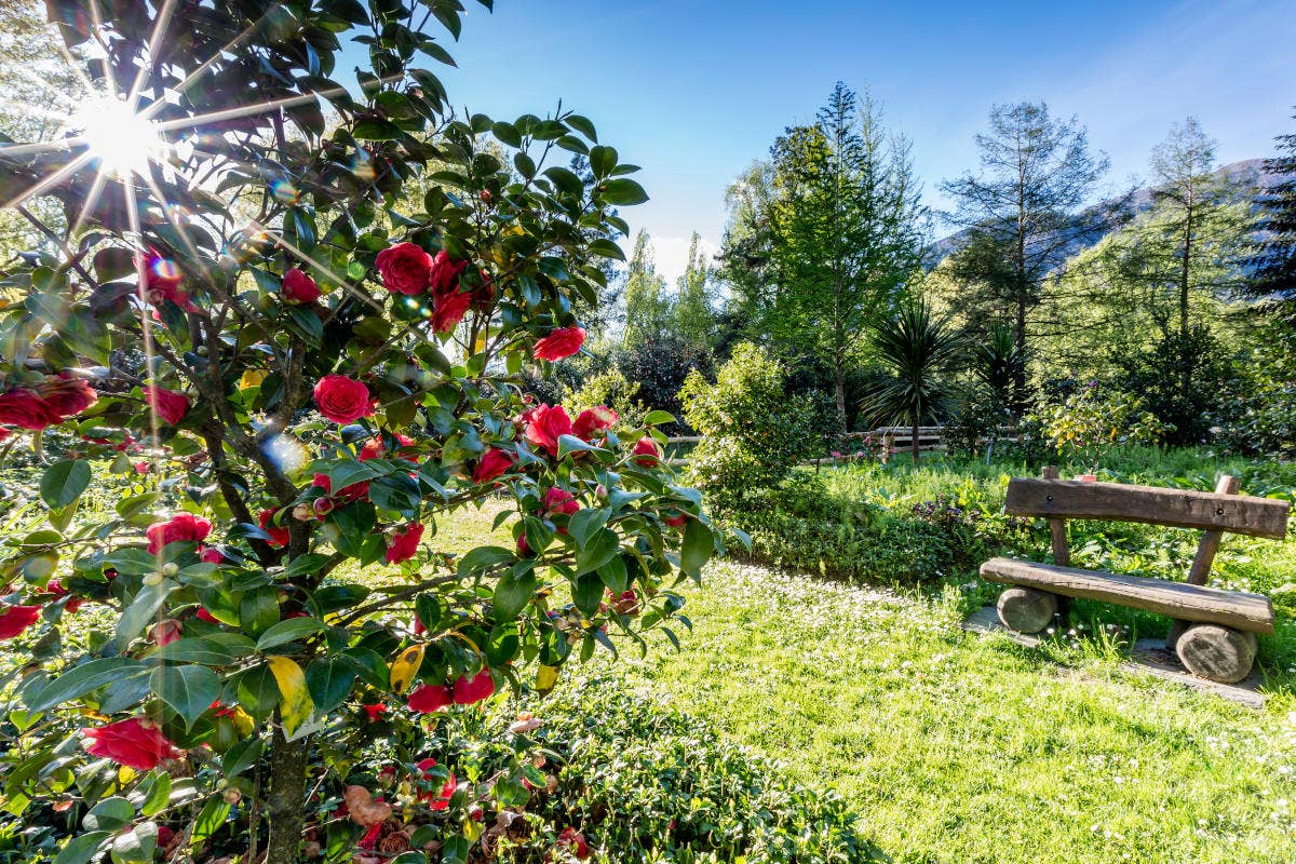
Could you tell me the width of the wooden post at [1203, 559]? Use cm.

10.4 centimeters

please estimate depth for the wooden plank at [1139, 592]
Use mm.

3113 millimeters

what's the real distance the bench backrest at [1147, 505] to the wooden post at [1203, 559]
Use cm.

37.5 centimeters

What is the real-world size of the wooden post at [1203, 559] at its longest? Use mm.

947 millimeters

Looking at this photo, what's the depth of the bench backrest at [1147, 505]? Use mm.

3376 millimeters

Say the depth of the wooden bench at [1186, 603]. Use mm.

2978 millimeters

